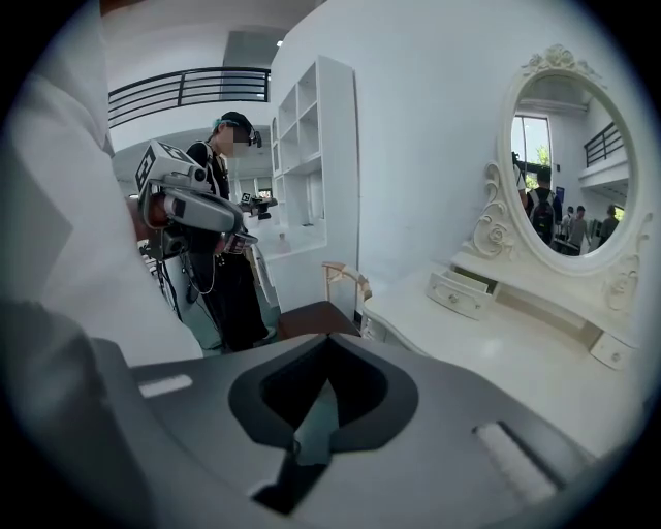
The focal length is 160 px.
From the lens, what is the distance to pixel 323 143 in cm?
76.3

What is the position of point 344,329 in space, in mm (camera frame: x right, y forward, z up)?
(81, 846, -385)

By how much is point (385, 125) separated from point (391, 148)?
0.483 feet

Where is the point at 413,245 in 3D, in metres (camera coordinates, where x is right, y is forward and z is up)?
(0.446, 0.773, 0.087)

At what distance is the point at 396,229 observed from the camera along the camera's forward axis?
84.3 cm

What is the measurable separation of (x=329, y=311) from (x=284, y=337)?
1.072ft

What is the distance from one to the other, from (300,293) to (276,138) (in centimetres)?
153.0

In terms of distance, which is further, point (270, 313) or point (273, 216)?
point (273, 216)

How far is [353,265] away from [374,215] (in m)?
0.41

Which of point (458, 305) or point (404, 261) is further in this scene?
point (404, 261)

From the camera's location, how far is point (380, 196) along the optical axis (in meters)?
0.87

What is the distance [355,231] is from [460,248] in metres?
0.68

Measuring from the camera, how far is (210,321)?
4.635ft

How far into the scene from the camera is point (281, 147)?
1222 mm

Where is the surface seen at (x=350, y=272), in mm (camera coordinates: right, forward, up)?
(112, 847, -58)

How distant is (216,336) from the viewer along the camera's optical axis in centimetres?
124.4

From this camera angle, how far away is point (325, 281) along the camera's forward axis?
100.4cm

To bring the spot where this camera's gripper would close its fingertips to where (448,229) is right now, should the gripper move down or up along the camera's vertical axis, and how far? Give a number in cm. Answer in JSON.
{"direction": "up", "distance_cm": 19.5}

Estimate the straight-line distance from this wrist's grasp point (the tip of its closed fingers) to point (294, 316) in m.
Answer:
0.91

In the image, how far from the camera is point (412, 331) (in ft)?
1.14

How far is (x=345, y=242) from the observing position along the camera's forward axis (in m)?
1.07

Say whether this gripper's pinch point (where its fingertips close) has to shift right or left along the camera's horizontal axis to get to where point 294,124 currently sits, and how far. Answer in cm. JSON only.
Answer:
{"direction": "left", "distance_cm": 26.1}

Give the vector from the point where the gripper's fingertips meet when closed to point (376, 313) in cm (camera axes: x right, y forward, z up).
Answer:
(13.7, 30.8, -9.2)

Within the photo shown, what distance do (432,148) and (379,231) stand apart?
547 millimetres

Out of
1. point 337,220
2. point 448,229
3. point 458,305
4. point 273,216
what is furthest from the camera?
point 273,216

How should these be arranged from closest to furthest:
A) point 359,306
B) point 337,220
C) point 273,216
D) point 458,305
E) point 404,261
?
1. point 458,305
2. point 404,261
3. point 337,220
4. point 359,306
5. point 273,216

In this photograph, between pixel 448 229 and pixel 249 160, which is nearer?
pixel 448 229
